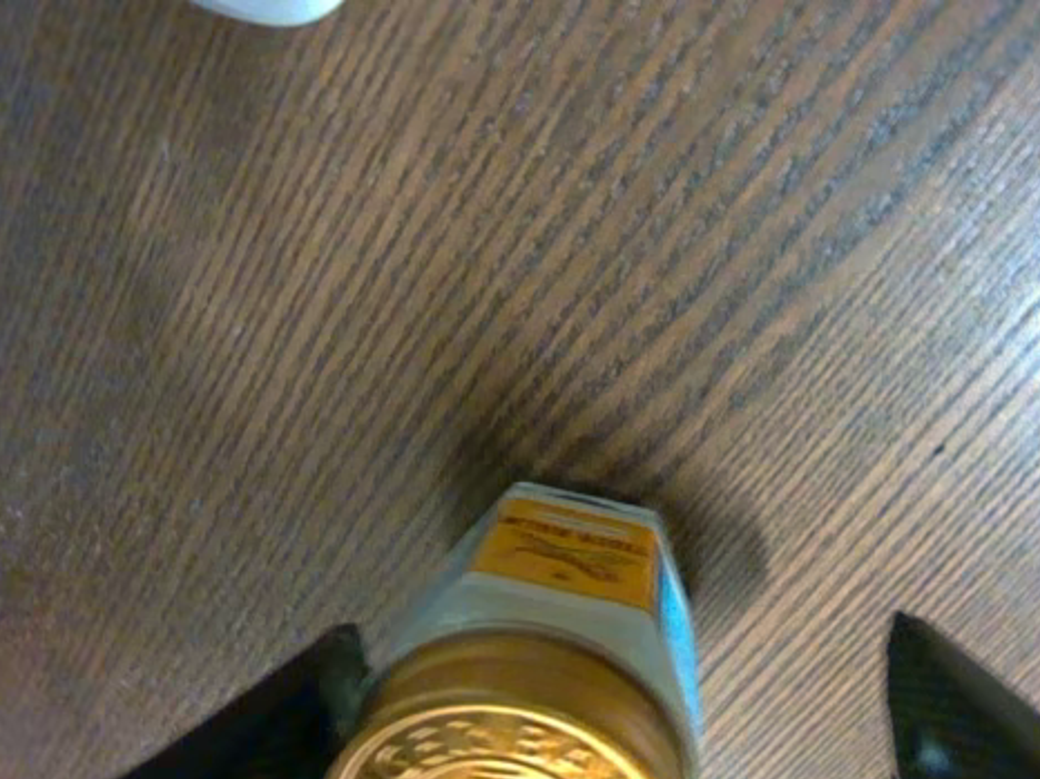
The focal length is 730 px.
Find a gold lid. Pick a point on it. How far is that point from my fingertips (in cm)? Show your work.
Where the fingertips would meet: pixel (596, 665), depth ≈ 9.5 cm
Gold lid: pixel (512, 722), depth ≈ 7.0 cm
Ahead = object depth - fingertip depth = 7.0 - 9.5 = -2.5 cm
Right of the fingertips ≈ -0.8 cm
Down from the fingertips ≈ -0.4 cm
Distance = sqrt(ahead^2 + right^2 + down^2) = sqrt((-2.5)^2 + (-0.8)^2 + (-0.4)^2) = 2.7 cm
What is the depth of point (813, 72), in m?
0.099
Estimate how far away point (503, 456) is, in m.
0.119
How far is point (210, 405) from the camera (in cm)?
12.2
